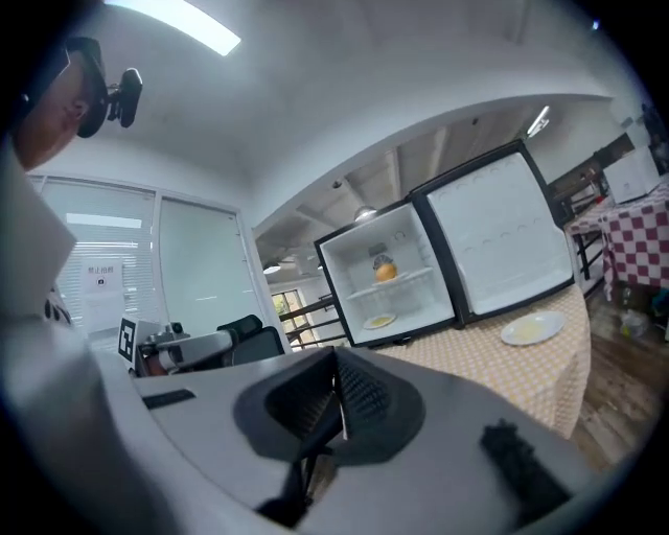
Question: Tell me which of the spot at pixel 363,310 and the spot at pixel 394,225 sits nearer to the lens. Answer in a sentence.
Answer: Of the spot at pixel 394,225 and the spot at pixel 363,310, the one nearer the lens is the spot at pixel 394,225.

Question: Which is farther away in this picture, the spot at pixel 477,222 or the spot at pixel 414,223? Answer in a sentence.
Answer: Given the spot at pixel 477,222 and the spot at pixel 414,223, the farther one from the lens is the spot at pixel 414,223.

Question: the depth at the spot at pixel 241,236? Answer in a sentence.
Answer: Seen from the camera, the spot at pixel 241,236 lies at a depth of 1.742 m.

